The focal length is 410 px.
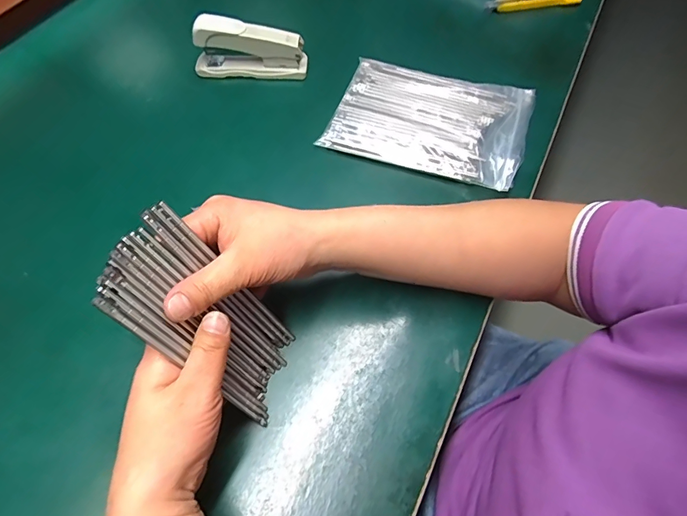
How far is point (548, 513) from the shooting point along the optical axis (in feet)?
0.721

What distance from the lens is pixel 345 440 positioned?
28.2 centimetres

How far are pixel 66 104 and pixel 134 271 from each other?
20.41 inches

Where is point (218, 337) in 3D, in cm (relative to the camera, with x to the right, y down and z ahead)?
(-7.4, 4.7, 23.8)

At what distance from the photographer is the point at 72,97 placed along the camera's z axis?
1.943 feet

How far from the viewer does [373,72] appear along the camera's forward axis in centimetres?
45.5

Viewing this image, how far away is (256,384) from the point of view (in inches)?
11.44

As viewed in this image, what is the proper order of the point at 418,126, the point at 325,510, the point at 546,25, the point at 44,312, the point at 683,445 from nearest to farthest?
the point at 683,445, the point at 325,510, the point at 44,312, the point at 418,126, the point at 546,25

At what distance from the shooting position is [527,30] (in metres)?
0.505

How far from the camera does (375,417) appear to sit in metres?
0.289

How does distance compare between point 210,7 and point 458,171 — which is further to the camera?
point 210,7

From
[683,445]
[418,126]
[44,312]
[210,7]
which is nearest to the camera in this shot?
[683,445]

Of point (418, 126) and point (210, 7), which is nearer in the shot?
point (418, 126)

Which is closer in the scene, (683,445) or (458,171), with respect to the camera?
(683,445)

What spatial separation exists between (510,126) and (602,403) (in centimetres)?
27.4

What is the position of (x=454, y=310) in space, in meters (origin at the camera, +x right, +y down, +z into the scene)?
(0.090, 0.043, 0.331)

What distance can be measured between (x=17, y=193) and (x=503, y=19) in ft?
1.998

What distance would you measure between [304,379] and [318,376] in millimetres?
11

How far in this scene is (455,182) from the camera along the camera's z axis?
15.42 inches

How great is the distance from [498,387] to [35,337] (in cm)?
43.2

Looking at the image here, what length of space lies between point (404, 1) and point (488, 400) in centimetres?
57.6

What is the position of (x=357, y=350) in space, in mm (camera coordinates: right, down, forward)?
(11, 72, 314)

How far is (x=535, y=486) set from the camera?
0.773 ft
